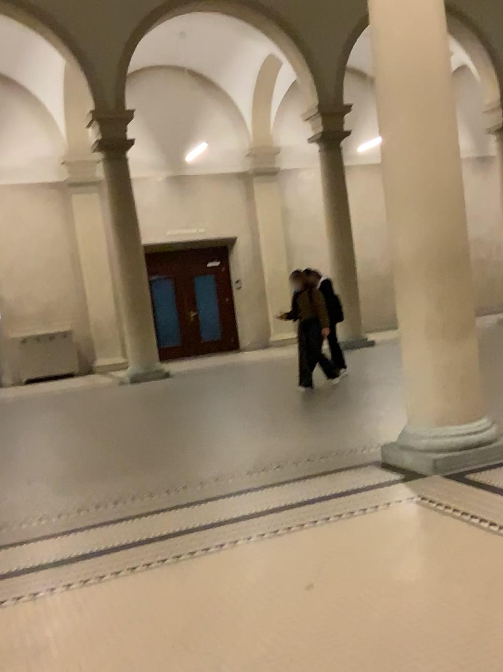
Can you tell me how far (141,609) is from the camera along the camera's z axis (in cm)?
361

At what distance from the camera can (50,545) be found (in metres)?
4.69

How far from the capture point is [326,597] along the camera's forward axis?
3.46 meters

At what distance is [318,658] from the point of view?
114 inches

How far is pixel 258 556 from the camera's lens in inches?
163

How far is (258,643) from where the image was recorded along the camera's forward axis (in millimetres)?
3098

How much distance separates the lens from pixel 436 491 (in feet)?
15.9

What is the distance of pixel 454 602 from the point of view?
324cm

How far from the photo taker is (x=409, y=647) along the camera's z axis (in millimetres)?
2890
